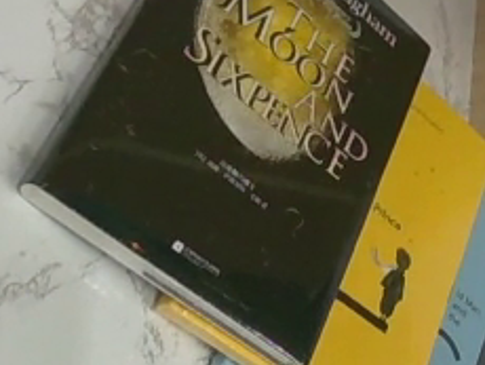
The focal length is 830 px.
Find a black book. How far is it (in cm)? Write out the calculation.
Position in the image: (222, 148)
Endpoints: (122, 26), (374, 188)
Span in the image = √((374 − 122)² + (188 − 26)²) = 300 px
Real span ≈ 14.9 cm
Depth = focal length × real span ÷ span in the image = 830 × 14.9 ÷ 300 = 41.2 cm
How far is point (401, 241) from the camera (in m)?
0.459
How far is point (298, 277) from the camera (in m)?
0.395
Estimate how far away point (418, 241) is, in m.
0.467
